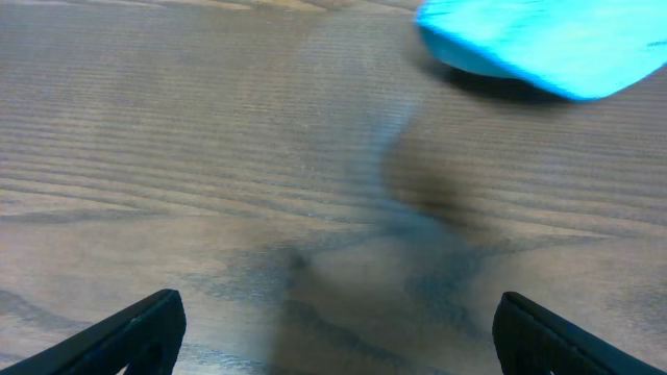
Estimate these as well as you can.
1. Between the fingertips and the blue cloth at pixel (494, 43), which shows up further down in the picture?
The fingertips are further down in the picture.
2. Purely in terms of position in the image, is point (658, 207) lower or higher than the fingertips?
Point (658, 207) is higher in the image.
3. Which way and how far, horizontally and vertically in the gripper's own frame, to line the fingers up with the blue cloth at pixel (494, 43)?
Shift 0.085 metres to the right and 0.063 metres up.
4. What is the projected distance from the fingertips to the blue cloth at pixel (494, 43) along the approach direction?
0.125 metres more.
